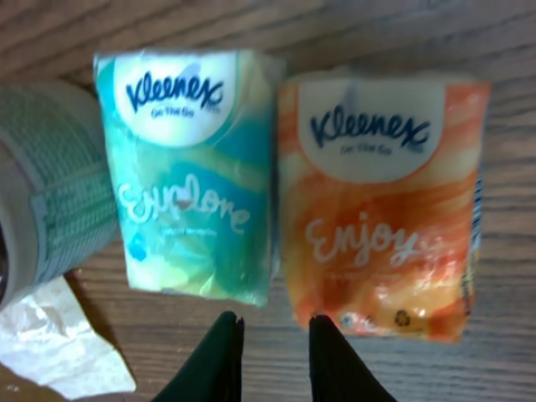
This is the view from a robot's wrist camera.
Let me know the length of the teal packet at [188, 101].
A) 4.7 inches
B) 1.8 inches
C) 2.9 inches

C)

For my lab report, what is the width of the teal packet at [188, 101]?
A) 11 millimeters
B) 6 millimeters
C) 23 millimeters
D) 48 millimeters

D)

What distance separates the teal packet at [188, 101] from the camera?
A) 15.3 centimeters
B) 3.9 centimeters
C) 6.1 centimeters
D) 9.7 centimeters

D)

